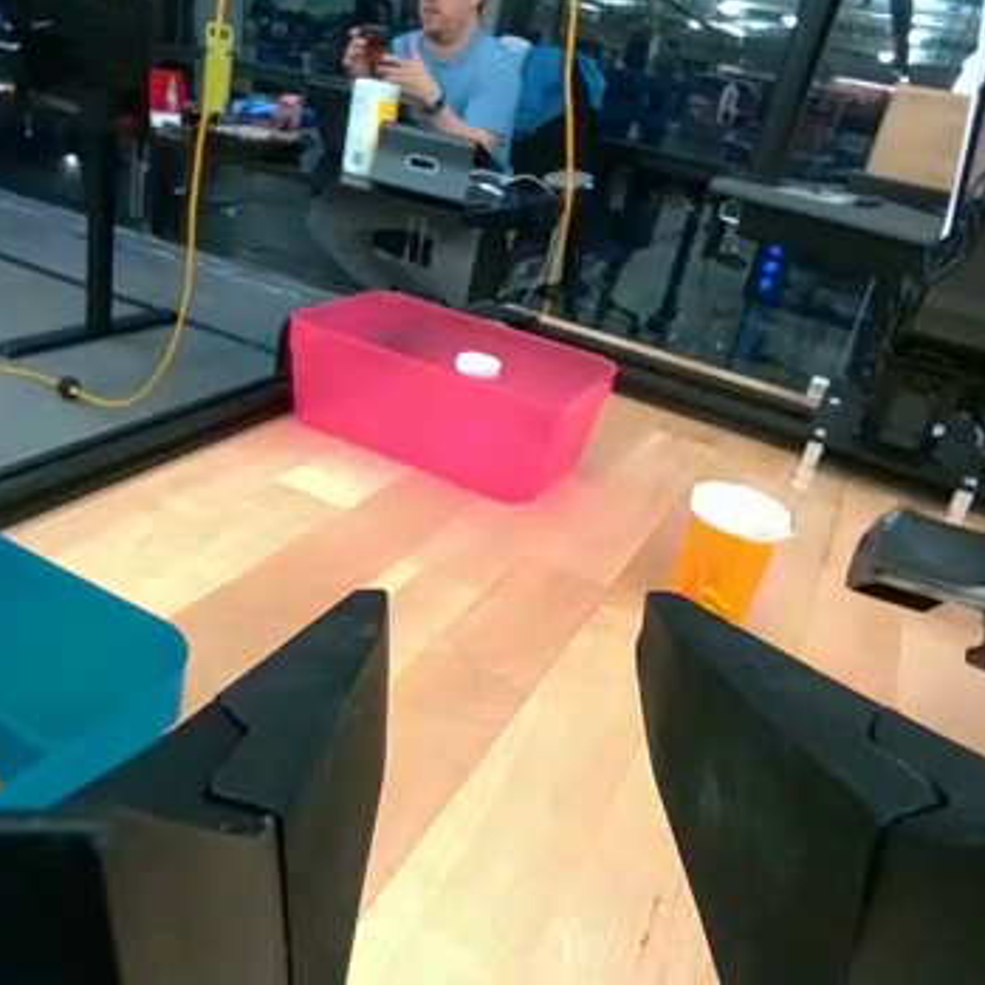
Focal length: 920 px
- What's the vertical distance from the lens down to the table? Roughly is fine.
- 22 centimetres
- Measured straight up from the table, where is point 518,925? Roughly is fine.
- 0 centimetres
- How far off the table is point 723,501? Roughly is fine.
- 7 centimetres
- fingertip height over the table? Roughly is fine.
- 16 centimetres
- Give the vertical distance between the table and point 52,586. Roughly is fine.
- 6 centimetres
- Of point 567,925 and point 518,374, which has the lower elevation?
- Point 567,925
